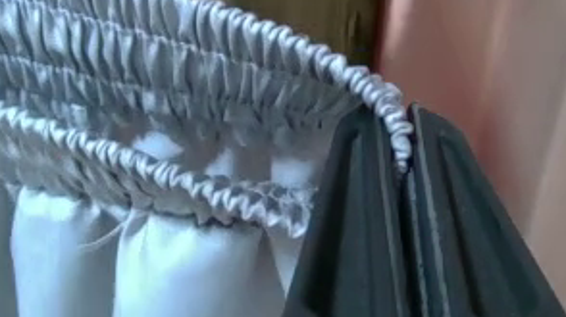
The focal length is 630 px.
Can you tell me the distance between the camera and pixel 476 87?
0.56 metres

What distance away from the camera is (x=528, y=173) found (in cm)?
56.7

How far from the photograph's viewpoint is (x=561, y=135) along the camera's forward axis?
53.8 cm

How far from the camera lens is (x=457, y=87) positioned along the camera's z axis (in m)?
0.57

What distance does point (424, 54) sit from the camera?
0.57 m

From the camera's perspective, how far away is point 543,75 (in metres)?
0.52

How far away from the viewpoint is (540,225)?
586 millimetres

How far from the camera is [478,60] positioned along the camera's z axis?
0.54 m

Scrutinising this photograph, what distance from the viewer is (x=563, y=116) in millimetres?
529
